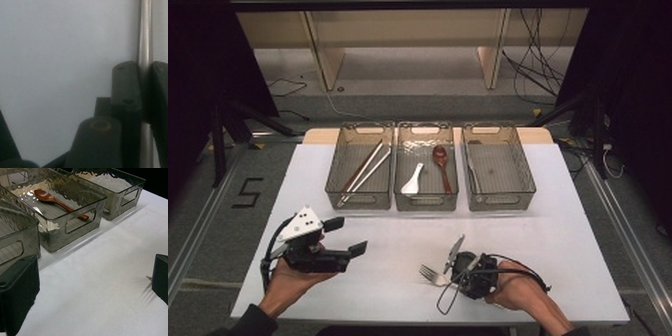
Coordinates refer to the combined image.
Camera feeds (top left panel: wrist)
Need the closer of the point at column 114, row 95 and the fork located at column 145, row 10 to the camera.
The point at column 114, row 95 is closer to the camera.

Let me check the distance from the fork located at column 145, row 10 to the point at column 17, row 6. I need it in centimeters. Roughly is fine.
It comes to 5 cm.

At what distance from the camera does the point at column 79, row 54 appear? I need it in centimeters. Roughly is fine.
Close to 11 cm.

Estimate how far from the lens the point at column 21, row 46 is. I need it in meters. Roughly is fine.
Approximately 0.12 m.

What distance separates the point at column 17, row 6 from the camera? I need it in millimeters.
It's about 113 mm away.

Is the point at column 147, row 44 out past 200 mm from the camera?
No.

